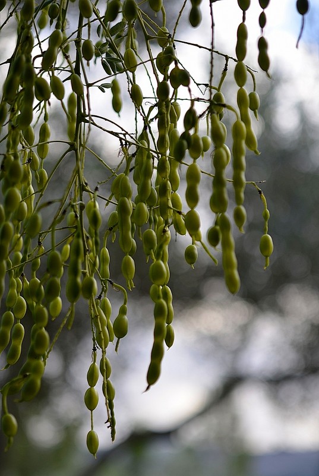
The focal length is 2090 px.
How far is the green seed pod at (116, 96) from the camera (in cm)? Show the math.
Edge pixels: (116, 78), (117, 113)
Actual size ≈ 2.2 cm
Size in pixels = sqrt((117 - 116)^2 + (113 - 78)^2) = 35 px
Depth = focal length * actual size / size in pixels = 2090 * 2.2 / 35 = 131.4 cm
